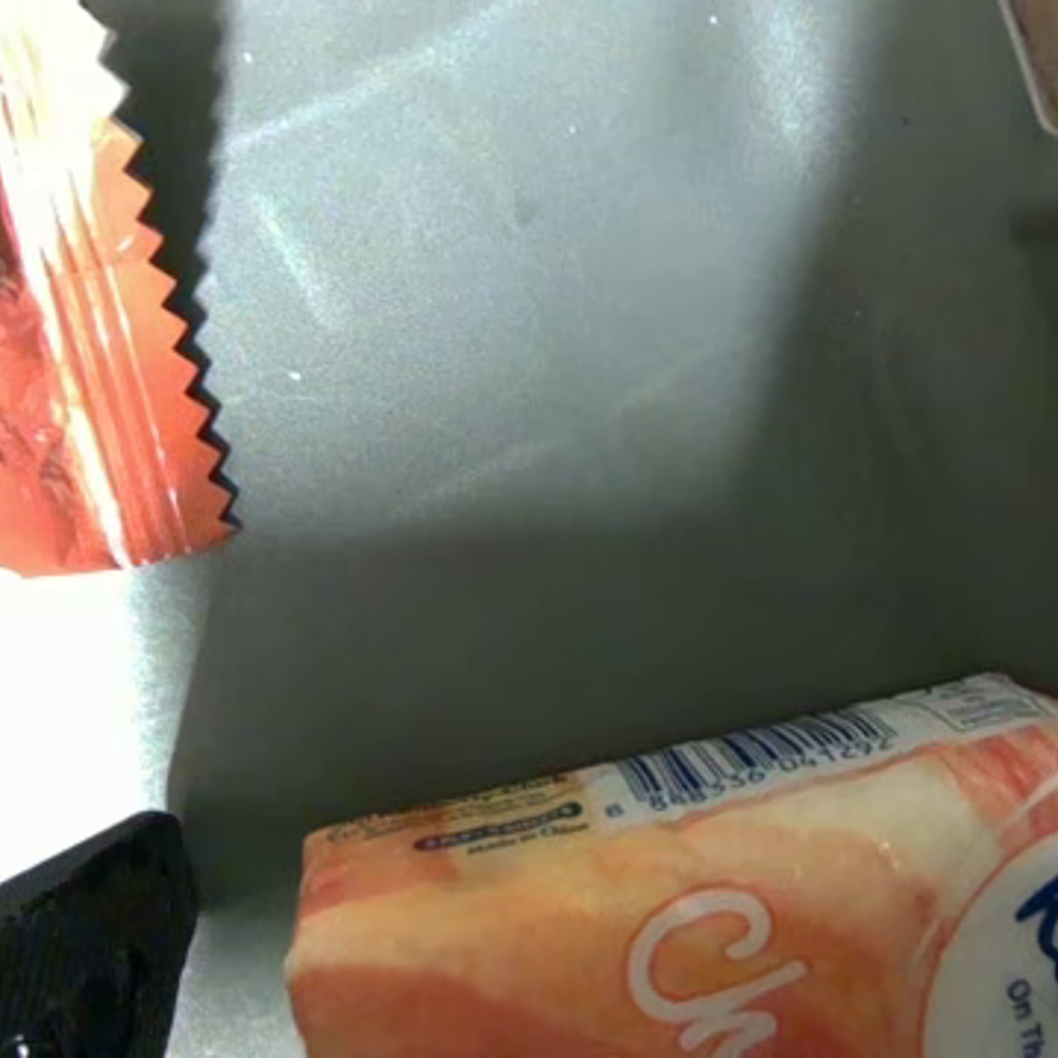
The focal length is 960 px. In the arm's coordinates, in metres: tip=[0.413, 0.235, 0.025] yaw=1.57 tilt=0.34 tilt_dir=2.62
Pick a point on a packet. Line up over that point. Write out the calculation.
Packet: at (830, 886)
Going straight down, the gripper lands at: (630, 867)
Offset right in the image ≈ 0.013 m
Offset up in the image ≈ 0.007 m
Image right, in the arm's axes = (cos(yaw), sin(yaw)) = (cos(1.57), sin(1.57)) = (0.001, 1.000)
Image up, in the arm's axes = (-sin(yaw), cos(yaw)) = (-1.000, 0.001)
Move = offset right × image right + offset up × image up = 0.013 × (0.001, 1.000) + 0.007 × (-1.000, 0.001) = (-0.007, 0.013) m
Goal = tip + move = (0.413, 0.235) + (-0.007, 0.013) = (0.406, 0.248) m
Length of the move = √((-0.007)² + 0.013²) = 0.015 m
Lined up to begin with (within 0.02 m)? 0.015 < 0.02, so yes
